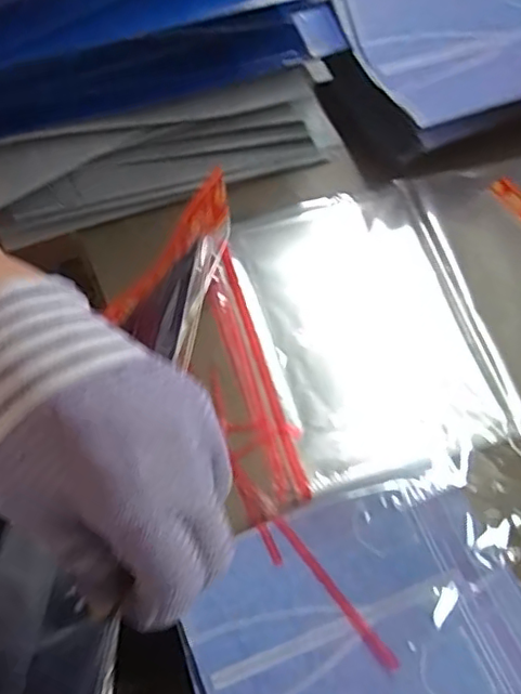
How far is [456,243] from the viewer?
0.759m

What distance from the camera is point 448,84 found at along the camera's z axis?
0.693 metres

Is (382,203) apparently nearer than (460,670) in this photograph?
No

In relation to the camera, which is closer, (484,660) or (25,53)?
(25,53)

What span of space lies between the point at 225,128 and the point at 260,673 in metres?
0.546

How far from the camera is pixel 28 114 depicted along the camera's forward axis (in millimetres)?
560

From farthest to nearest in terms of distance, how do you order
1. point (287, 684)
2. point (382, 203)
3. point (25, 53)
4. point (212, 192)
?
point (382, 203), point (287, 684), point (25, 53), point (212, 192)

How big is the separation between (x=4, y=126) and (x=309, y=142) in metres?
0.348

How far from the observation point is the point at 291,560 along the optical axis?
1.901 feet

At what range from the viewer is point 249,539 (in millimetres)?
584

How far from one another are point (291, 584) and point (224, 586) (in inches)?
2.41

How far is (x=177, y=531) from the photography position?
0.202 meters

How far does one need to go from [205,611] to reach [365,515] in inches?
6.79

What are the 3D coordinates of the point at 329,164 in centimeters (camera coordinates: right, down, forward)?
(8.0, -21.6, 77.3)

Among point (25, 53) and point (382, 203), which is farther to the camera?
point (382, 203)

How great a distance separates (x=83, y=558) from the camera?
0.218 m

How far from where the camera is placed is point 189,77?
603 millimetres

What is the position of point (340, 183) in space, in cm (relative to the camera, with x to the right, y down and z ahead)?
(9.1, -18.9, 75.8)

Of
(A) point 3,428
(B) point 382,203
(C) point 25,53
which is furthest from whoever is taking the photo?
(B) point 382,203

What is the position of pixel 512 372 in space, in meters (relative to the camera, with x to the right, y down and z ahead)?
(0.268, 0.030, 0.697)

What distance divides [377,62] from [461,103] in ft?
0.390

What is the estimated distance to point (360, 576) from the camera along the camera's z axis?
0.580 meters

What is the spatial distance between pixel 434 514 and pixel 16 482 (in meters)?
0.485
